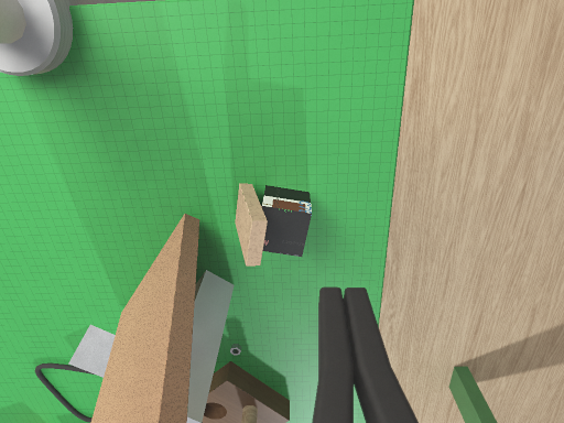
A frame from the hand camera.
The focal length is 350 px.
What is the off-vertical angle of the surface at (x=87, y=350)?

75°

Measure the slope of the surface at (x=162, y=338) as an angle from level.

77°

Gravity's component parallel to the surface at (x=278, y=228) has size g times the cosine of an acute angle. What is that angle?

90°

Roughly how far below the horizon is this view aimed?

63°

